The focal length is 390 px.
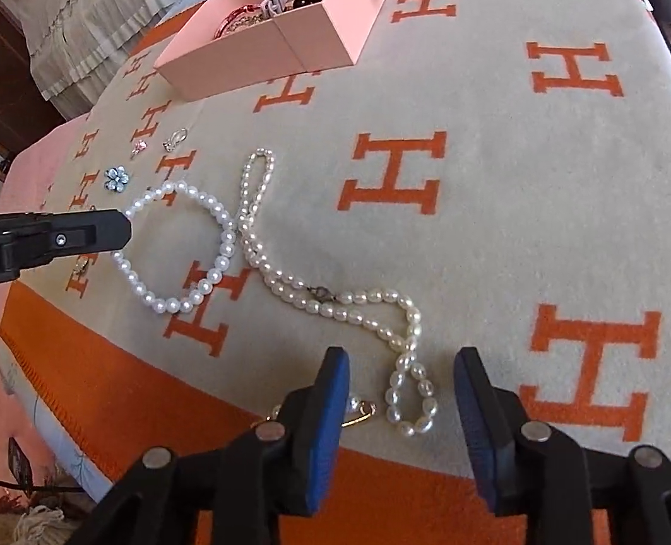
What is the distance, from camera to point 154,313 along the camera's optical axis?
207 millimetres

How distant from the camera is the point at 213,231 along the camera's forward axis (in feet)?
0.681

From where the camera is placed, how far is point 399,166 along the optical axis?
0.168 metres

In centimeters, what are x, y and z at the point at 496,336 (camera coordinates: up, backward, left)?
(-2.2, -12.2, -5.4)

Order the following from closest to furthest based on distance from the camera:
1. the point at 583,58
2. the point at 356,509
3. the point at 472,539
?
1. the point at 472,539
2. the point at 356,509
3. the point at 583,58

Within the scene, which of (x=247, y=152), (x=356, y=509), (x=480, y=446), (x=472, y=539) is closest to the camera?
(x=480, y=446)

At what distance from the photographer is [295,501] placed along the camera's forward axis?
0.069 metres

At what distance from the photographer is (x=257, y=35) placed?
0.209 metres

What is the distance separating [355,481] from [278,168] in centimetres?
15.7

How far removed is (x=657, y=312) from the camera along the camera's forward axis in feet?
0.319

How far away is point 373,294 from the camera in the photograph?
0.147 meters

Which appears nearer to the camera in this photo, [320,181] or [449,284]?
[449,284]

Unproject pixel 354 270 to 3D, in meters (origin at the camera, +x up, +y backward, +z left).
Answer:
(0.001, -0.158, -0.008)

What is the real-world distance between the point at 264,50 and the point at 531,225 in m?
0.199

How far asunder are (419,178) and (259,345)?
0.100 meters

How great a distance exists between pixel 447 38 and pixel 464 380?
0.635ft

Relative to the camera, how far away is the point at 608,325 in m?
0.105

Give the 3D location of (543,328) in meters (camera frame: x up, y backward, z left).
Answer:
(-0.020, -0.116, -0.069)

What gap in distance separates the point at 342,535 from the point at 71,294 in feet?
0.936

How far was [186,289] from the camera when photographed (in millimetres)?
201

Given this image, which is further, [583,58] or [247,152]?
[247,152]

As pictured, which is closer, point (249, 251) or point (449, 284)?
point (449, 284)

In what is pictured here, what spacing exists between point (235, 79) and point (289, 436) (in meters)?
0.257
